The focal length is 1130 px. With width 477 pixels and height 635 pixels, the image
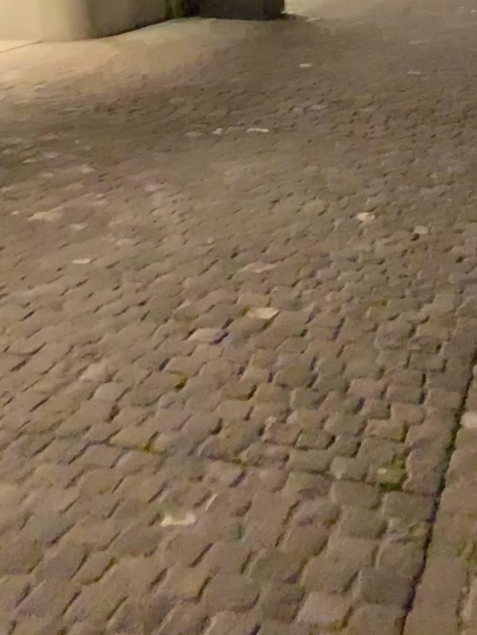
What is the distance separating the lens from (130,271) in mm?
3814

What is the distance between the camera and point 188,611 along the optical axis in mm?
2104

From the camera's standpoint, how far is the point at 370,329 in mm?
3337

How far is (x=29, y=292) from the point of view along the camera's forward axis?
3634 millimetres

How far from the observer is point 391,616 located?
2.09m

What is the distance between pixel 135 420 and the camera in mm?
2820

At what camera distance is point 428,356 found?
3.16 m

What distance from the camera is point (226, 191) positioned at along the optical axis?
466 centimetres

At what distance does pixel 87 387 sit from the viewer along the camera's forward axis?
2992 mm
